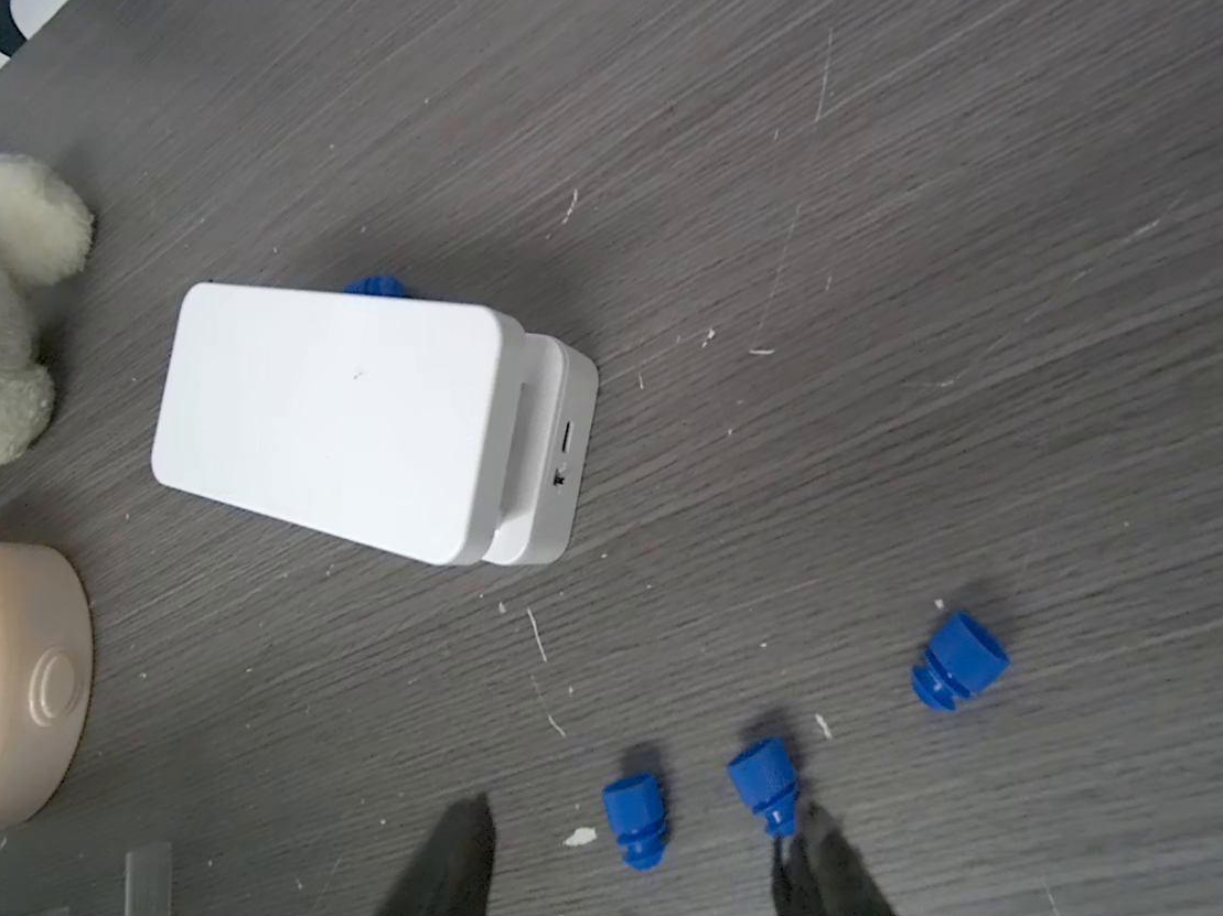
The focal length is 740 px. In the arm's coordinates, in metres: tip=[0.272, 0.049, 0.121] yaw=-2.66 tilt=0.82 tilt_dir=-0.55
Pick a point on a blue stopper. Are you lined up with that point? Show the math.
Blue stopper: pixel (964, 658)
Spot straight below the gripper: (875, 712)
Gap right in the picture: about 0.024 m
Gap up in the picture: about 0.015 m
Picture right, in the arm's axes = (cos(yaw), sin(yaw)) = (cos(-2.66), sin(-2.66)) = (-0.886, -0.463)
Picture up, in the arm's axes = (-sin(yaw), cos(yaw)) = (0.463, -0.886)
Move = gap right * picture right + gap up * picture up = 0.024 * (-0.886, -0.463) + 0.015 * (0.463, -0.886) = (-0.014, -0.024) m
New position = tip + move = (0.272, 0.049) + (-0.014, -0.024) = (0.258, 0.025) m
Distance to move = sqrt((-0.014)^2 + (-0.024)^2) = 0.028 m
Lined up (within 0.02 m)? 0.028 >= 0.02, so no
